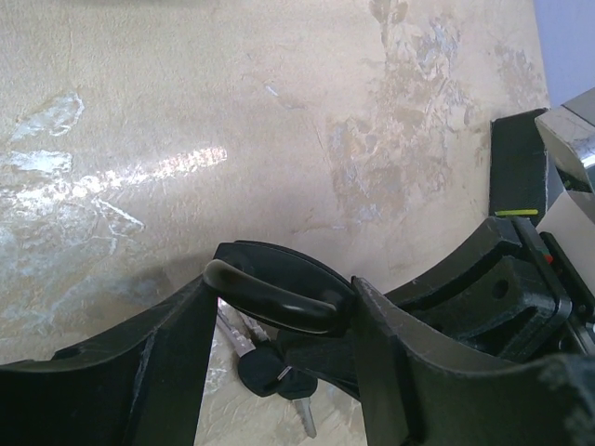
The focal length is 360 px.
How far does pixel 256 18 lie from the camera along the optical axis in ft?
0.719

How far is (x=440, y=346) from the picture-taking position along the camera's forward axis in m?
0.080

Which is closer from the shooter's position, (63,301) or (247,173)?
(63,301)

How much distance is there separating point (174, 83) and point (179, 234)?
0.080 m

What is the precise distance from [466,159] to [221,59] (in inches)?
9.96

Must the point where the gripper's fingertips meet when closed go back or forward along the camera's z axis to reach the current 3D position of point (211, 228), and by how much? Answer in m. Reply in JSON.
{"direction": "forward", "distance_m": 0.052}

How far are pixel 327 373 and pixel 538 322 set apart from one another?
0.101 meters

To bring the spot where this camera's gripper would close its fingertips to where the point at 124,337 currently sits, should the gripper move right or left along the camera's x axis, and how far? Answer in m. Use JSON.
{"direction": "left", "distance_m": 0.034}

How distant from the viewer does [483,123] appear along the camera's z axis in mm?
371

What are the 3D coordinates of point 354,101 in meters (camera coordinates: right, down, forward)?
(0.037, -0.091, 0.265)

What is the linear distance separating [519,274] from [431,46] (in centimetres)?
26.6

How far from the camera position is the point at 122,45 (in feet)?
0.575

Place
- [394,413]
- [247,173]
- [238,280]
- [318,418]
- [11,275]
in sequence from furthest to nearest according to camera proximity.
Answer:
[318,418] → [247,173] → [11,275] → [238,280] → [394,413]

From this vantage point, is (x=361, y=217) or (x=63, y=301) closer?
(x=63, y=301)

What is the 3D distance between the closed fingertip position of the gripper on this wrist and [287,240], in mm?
82

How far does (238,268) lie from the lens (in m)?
0.131

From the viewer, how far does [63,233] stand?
160 mm

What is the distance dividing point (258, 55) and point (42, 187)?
0.138 m

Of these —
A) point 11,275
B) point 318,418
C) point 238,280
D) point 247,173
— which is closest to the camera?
point 238,280

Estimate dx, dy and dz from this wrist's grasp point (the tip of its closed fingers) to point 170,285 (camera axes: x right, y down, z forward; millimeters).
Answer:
(-60, 6, 38)

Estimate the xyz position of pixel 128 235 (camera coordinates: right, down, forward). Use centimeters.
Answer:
(-8.5, 0.5, 17.5)

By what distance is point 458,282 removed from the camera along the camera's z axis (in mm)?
159

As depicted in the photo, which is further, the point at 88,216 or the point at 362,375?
the point at 88,216

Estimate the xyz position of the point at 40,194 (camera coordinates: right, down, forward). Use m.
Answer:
(-0.114, -0.014, 0.155)

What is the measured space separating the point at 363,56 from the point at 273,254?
0.667 feet

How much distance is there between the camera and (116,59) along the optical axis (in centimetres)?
17.4

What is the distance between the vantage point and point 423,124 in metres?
0.312
